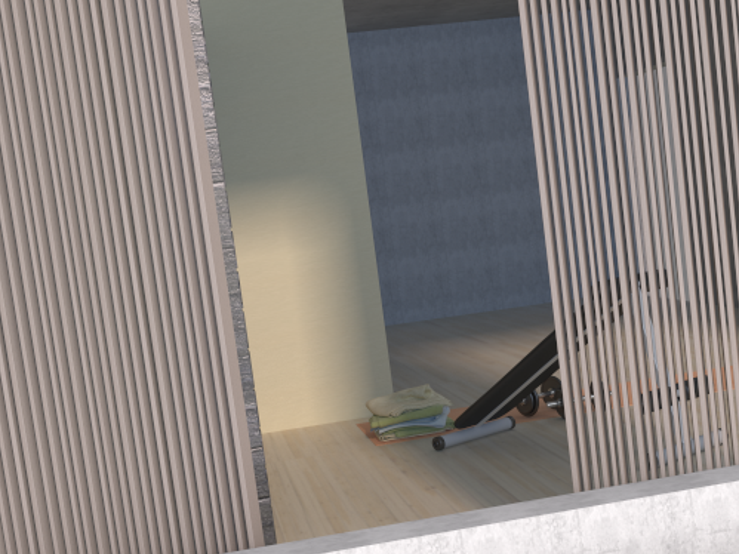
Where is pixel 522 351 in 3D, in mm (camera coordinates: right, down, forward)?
(1085, 531, 9274)

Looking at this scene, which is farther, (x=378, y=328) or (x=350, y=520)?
(x=378, y=328)

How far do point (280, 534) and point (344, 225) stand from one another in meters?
2.68

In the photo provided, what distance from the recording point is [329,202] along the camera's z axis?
7205 millimetres

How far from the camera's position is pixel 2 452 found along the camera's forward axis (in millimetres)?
3548

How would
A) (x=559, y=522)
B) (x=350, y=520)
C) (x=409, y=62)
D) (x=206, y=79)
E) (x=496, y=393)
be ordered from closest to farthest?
(x=559, y=522), (x=206, y=79), (x=350, y=520), (x=496, y=393), (x=409, y=62)

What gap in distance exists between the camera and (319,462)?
6129 mm

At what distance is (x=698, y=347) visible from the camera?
12.5 feet

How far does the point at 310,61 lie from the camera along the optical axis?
282 inches

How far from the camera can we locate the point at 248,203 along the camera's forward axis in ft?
23.4

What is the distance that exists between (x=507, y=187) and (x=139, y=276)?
9.38 m

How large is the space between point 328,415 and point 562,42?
3.85 meters

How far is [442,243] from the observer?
12665mm

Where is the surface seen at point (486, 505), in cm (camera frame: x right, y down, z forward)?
(44, 85, 484)

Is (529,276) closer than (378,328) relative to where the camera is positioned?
No

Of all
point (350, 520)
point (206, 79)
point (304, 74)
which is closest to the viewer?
point (206, 79)

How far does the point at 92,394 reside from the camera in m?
3.58

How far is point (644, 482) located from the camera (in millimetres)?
3771

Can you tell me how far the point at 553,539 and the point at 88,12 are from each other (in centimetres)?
188

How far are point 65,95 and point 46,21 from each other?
0.20 m

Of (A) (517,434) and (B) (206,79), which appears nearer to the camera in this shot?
(B) (206,79)

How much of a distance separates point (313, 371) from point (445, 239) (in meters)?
5.61

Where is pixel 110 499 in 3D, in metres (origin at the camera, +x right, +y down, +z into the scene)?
(-0.70, 0.61, 3.60)
